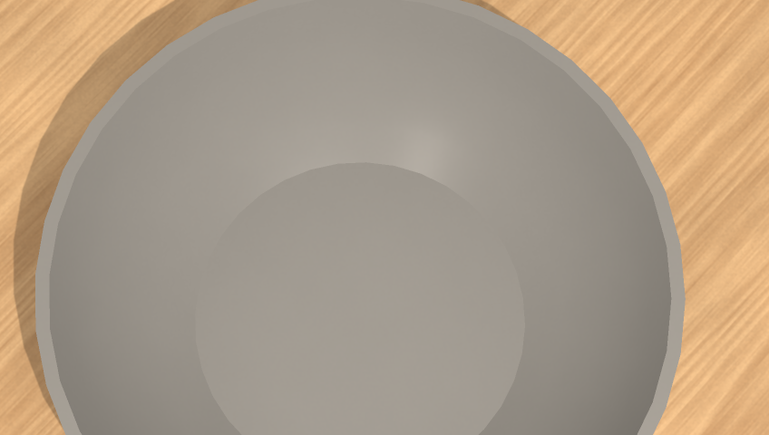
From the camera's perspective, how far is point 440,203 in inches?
19.63

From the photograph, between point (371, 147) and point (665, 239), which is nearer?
point (665, 239)

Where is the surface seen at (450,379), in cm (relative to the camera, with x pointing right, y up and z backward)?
(1.5, -3.6, -48.7)

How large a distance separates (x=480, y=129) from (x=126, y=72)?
0.281ft

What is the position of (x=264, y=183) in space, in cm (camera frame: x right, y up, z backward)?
(-2.8, 0.8, -49.8)

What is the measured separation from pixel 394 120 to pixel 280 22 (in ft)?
0.121

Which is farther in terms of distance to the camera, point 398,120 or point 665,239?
point 398,120

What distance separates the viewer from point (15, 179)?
503 mm

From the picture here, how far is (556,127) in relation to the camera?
48.4 cm

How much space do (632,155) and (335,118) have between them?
0.071 meters

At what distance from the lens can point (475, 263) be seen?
0.495 metres

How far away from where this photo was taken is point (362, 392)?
1.595 ft

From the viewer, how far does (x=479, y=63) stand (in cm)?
48.6

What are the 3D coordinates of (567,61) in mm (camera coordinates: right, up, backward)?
(40, 34, -476)

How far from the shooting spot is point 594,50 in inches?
20.22

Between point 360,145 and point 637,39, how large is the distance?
0.072m

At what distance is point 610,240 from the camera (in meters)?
0.480

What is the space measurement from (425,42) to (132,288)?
86 mm

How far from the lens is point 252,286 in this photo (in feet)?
1.616

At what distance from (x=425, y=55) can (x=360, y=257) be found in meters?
0.049
